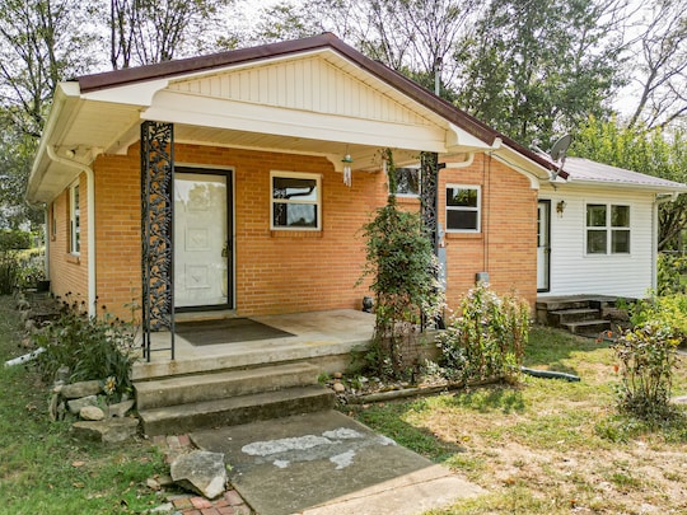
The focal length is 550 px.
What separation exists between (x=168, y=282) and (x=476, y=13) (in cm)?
2131

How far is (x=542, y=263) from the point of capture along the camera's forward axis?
12.1m

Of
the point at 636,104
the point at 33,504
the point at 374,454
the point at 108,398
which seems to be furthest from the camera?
the point at 636,104

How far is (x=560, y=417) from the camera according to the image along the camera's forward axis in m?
5.35

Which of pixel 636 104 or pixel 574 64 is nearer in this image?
pixel 574 64

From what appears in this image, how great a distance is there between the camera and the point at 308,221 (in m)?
9.04

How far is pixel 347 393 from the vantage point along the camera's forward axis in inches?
238

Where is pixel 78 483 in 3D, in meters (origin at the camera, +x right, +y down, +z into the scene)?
(-1.82, 1.56, 3.87)

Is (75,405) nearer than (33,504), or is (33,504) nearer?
(33,504)

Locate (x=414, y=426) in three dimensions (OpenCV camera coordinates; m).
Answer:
(0.66, 1.59, 5.16)

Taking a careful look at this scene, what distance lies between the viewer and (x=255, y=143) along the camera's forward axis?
8035 millimetres

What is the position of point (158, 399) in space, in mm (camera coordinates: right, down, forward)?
(-1677, 1295, 5088)

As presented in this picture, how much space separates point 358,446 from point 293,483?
0.83 meters

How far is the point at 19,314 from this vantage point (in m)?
11.2

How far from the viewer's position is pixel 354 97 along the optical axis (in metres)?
6.41

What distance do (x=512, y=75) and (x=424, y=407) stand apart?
2088 centimetres

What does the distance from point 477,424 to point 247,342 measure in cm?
276

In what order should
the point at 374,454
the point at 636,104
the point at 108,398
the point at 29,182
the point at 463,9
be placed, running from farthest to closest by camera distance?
the point at 636,104 → the point at 463,9 → the point at 29,182 → the point at 108,398 → the point at 374,454

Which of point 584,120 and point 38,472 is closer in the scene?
point 38,472

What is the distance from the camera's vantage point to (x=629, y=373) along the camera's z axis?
533cm

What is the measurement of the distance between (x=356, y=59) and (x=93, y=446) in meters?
4.62

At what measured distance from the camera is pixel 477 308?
6.63 meters

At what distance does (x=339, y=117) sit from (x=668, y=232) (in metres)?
15.7
